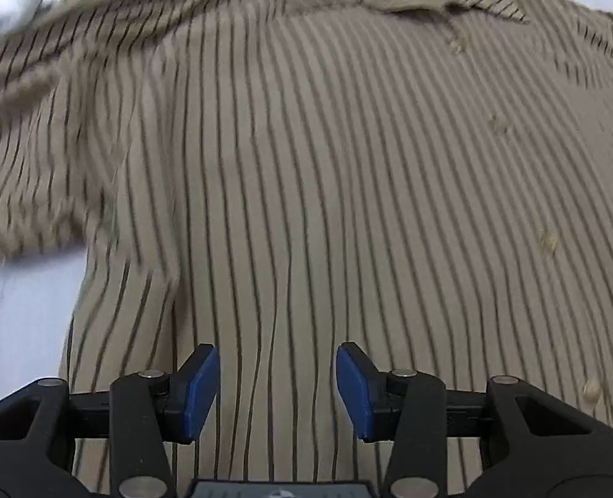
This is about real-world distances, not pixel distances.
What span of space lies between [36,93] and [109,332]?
195mm

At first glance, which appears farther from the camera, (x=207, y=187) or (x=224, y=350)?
(x=207, y=187)

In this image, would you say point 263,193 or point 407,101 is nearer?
point 263,193

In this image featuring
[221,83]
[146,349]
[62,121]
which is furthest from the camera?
[221,83]

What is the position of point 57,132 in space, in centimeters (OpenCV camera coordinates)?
(-16.0, -7.6, 26.2)

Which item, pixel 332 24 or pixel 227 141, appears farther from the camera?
pixel 332 24

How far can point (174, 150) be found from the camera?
291 millimetres

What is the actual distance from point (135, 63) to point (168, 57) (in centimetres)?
3.4

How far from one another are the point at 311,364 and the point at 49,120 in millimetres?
227

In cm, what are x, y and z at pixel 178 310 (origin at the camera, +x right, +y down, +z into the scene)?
(-6.8, 3.3, 23.9)

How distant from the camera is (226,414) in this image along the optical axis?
8.64 inches

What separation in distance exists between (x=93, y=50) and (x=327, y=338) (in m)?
0.266

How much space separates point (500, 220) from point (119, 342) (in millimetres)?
241

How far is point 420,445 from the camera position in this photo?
0.237 feet

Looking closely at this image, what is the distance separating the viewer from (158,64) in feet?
0.976

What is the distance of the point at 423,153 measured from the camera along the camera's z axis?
31.4 cm

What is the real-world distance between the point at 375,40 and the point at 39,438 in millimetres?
383

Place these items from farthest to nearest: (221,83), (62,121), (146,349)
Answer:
1. (221,83)
2. (62,121)
3. (146,349)

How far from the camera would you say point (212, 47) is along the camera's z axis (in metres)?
0.331

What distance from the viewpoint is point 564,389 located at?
241 mm

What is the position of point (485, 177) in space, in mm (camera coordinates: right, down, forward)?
(126, -49, 305)

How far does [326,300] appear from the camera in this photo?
0.254 metres

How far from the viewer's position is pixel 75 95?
27.6cm
